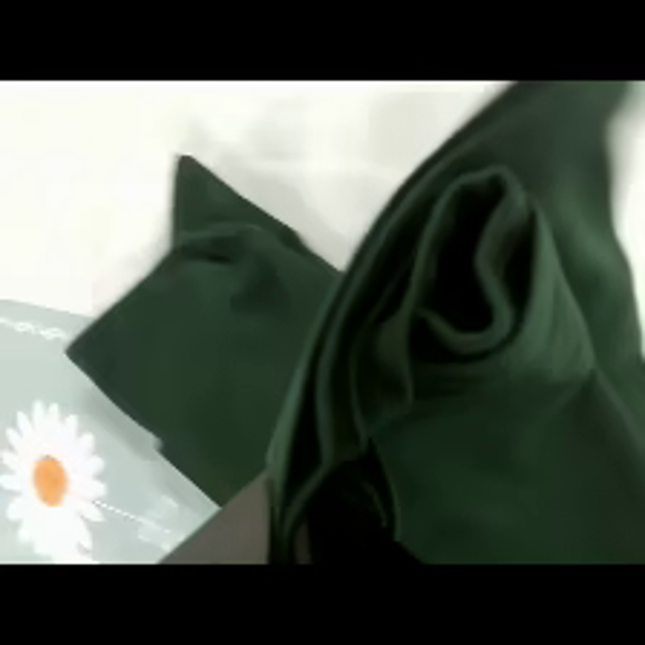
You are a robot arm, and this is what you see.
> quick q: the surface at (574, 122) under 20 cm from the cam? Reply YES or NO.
NO
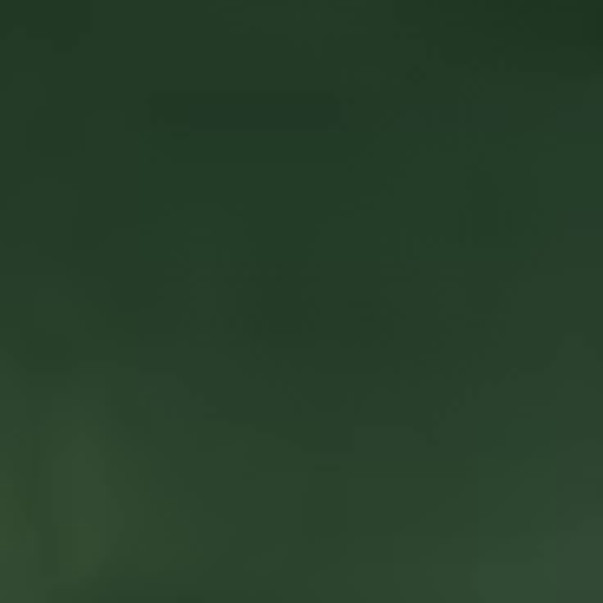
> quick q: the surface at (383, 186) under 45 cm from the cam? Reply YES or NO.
YES
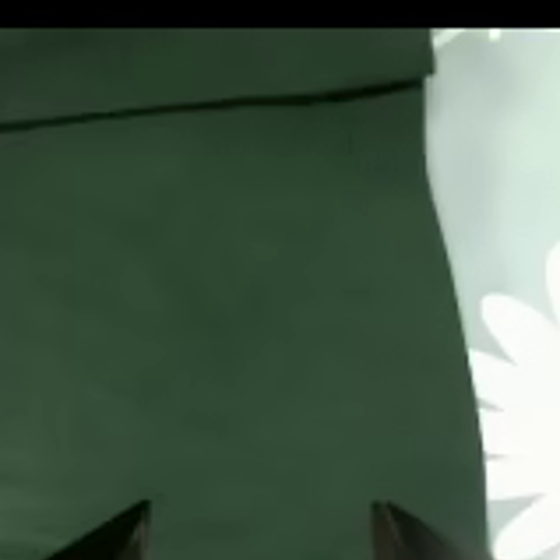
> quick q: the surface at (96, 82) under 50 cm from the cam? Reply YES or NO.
YES
